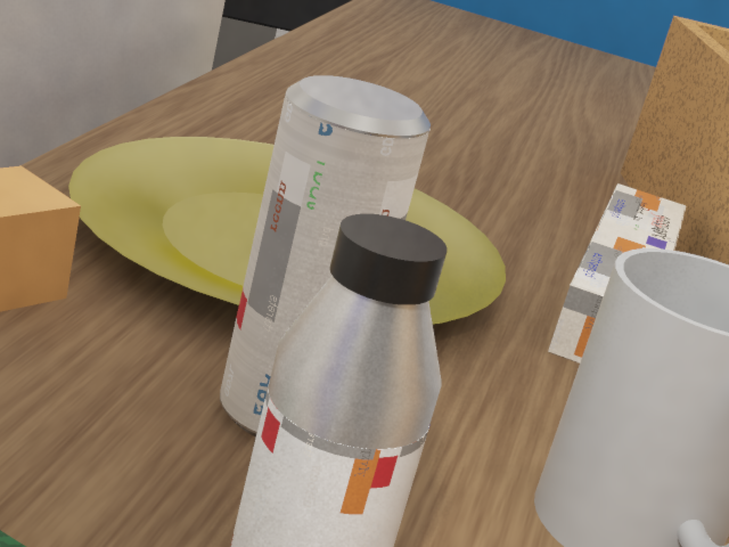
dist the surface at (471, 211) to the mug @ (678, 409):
35.9 cm
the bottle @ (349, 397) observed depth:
33.5 cm
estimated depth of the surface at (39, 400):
46.8 cm
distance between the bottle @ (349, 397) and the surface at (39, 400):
17.8 cm
